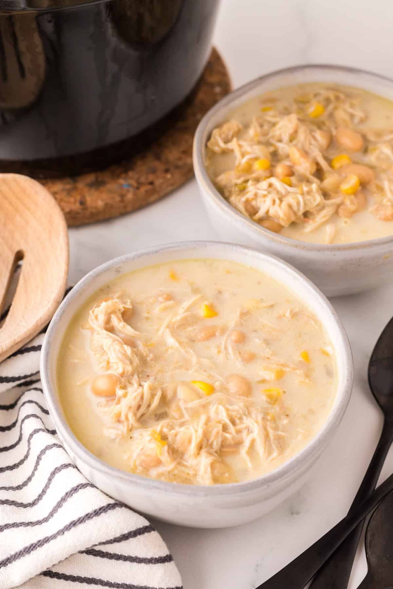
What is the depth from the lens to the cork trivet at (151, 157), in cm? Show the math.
Edges: (63, 212), (231, 84)
True span across the view ≈ 11.7 cm
Span in the image = sqrt((231 - 63)^2 + (212 - 84)^2) = 211 px
Focal length ≈ 1440 px
Distance from the camera = focal length * true span / span in the image = 1440 * 11.7 / 211 = 79.8 cm
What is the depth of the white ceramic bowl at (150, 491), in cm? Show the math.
Edges: (40, 380), (352, 380)
True span across the view ≈ 13.6 cm
Span in the image = 352 - 40 = 312 px
Distance from the camera = focal length * true span / span in the image = 1440 * 13.6 / 312 = 62.8 cm
